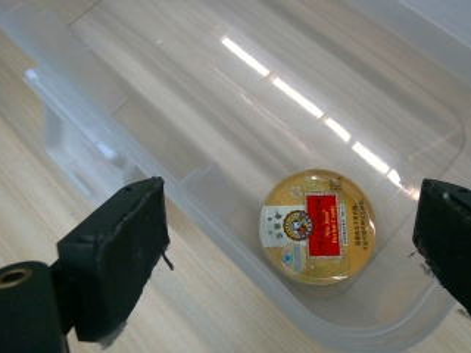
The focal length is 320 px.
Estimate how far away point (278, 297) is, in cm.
20.8
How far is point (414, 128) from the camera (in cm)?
23.7
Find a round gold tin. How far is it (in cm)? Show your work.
Location: (317, 225)
Edges: (317, 169), (317, 284)
Size in the image = 284 - 169 = 115 px
Physical size ≈ 6.8 cm
Distance = focal length * physical size / size in the image = 320 * 6.8 / 115 = 18.9 cm
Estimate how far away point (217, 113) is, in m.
0.243
